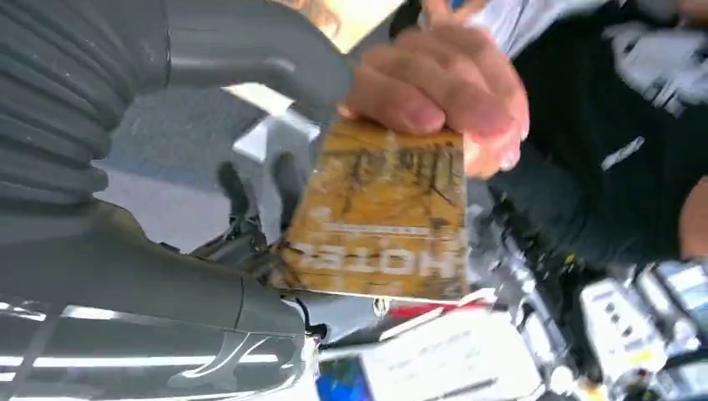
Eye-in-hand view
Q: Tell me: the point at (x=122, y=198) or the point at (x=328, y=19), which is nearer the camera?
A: the point at (x=328, y=19)
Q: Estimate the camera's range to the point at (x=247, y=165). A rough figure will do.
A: 184 cm
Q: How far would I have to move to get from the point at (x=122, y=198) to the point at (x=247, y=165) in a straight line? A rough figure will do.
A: 63 cm
